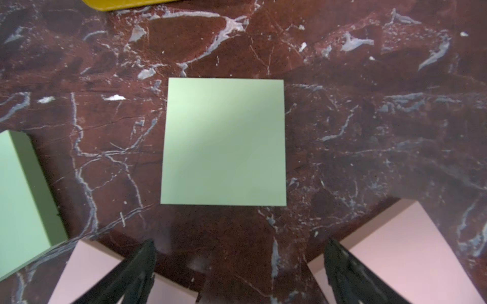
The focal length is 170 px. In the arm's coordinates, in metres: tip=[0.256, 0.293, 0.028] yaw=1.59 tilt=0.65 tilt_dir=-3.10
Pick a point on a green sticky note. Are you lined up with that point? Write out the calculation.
Green sticky note: at (224, 158)
Spot straight below the gripper: (240, 237)
Offset right in the image ≈ -0.011 m
Offset up in the image ≈ 0.047 m
Image right, in the arm's axes = (cos(yaw), sin(yaw)) = (cos(1.59), sin(1.59)) = (-0.019, 1.000)
Image up, in the arm's axes = (-sin(yaw), cos(yaw)) = (-1.000, -0.019)
Move = offset right × image right + offset up × image up = -0.011 × (-0.019, 1.000) + 0.047 × (-1.000, -0.019) = (-0.047, -0.012) m
New position = tip + move = (0.256, 0.293) + (-0.047, -0.012) = (0.209, 0.281) m
Distance to move = √((-0.047)² + (-0.012)²) = 0.049 m
Lined up (within 0.02 m)? 0.049 ≥ 0.02, so no
